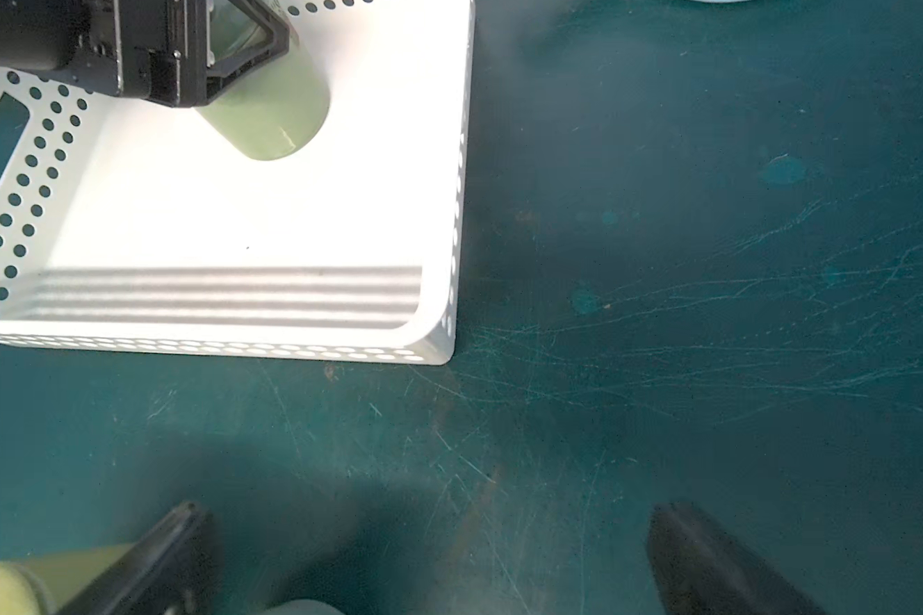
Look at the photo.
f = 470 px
> Fingertips to the green tea canister seen at (280,110), what's the distance (centimeters)?
26.9 cm.
